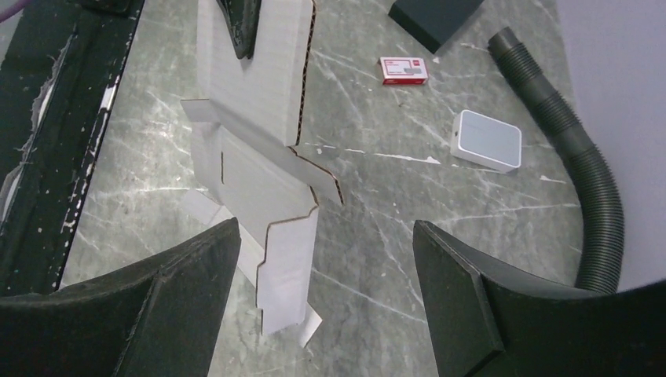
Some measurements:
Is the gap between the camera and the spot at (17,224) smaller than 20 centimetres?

No.

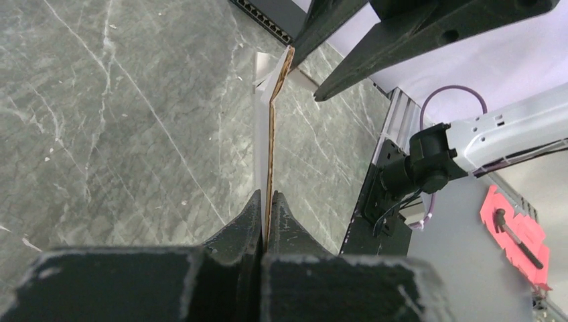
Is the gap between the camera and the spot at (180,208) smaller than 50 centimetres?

Yes.

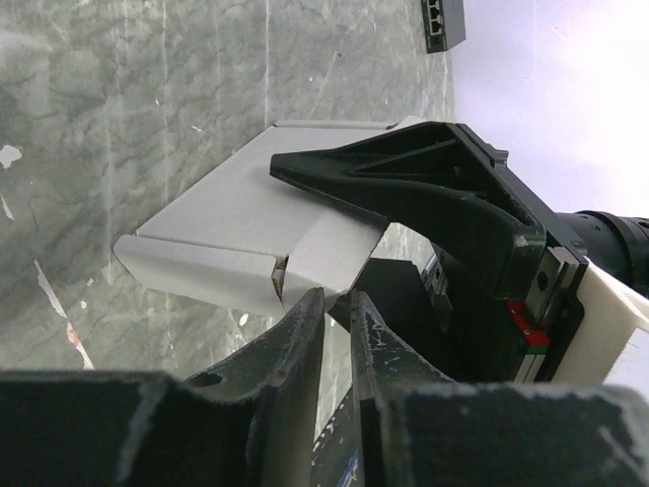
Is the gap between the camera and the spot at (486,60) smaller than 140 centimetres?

Yes.

